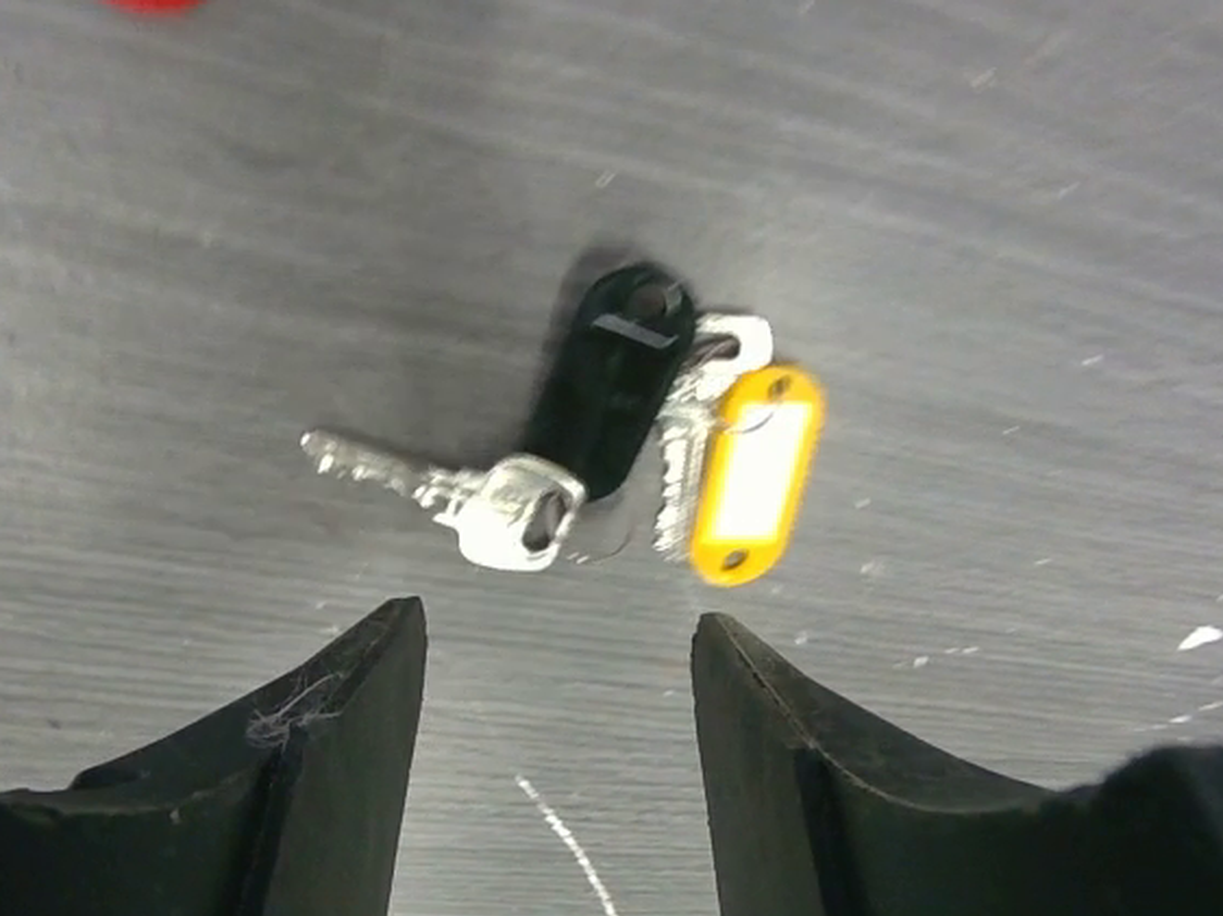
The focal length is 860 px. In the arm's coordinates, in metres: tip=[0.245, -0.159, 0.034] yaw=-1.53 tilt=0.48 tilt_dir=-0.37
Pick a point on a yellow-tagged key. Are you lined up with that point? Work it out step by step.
Yellow-tagged key: at (773, 407)
Where the gripper would land: (531, 553)
Offset right in the picture ≈ 0.046 m
Offset up in the picture ≈ 0.029 m
Picture right, in the arm's axes = (cos(yaw), sin(yaw)) = (cos(-1.53), sin(-1.53)) = (0.041, -0.999)
Picture up, in the arm's axes = (-sin(yaw), cos(yaw)) = (0.999, 0.041)
Move = offset right · picture right + offset up · picture up = 0.046 · (0.041, -0.999) + 0.029 · (0.999, 0.041) = (0.031, -0.045) m
Target = tip + move = (0.245, -0.159) + (0.031, -0.045) = (0.276, -0.204) m
Distance to move = √(0.031² + (-0.045)²) = 0.055 m
Lined up (within 0.02 m)? 0.055 ≥ 0.02, so no
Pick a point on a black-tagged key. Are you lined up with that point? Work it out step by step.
Black-tagged key: at (627, 342)
Where the gripper would land: (531, 553)
Offset right in the picture ≈ 0.017 m
Offset up in the picture ≈ 0.043 m
Picture right, in the arm's axes = (cos(yaw), sin(yaw)) = (cos(-1.53), sin(-1.53)) = (0.041, -0.999)
Picture up, in the arm's axes = (-sin(yaw), cos(yaw)) = (0.999, 0.041)
Move = offset right · picture right + offset up · picture up = 0.017 · (0.041, -0.999) + 0.043 · (0.999, 0.041) = (0.044, -0.015) m
Target = tip + move = (0.245, -0.159) + (0.044, -0.015) = (0.289, -0.174) m
Distance to move = √(0.044² + (-0.015)²) = 0.046 m
Lined up (within 0.02 m)? 0.046 ≥ 0.02, so no
